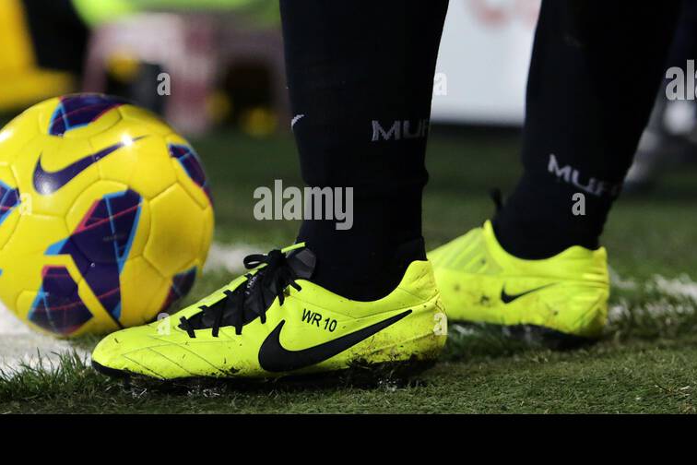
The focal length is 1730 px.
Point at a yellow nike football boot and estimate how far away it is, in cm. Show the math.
Pixel: (283, 327)
Edges: (96, 347), (443, 313)
Size in the image = √((443 - 96)² + (347 - 313)²) = 349 px
Real size ≈ 28.3 cm
Distance = focal length · real size / size in the image = 1730 · 28.3 / 349 = 140.3 cm
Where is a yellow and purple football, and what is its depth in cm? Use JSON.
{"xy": [88, 216], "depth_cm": 154.6}
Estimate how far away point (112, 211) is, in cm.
154.9
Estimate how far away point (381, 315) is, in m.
1.409
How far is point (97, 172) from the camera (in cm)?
155.2
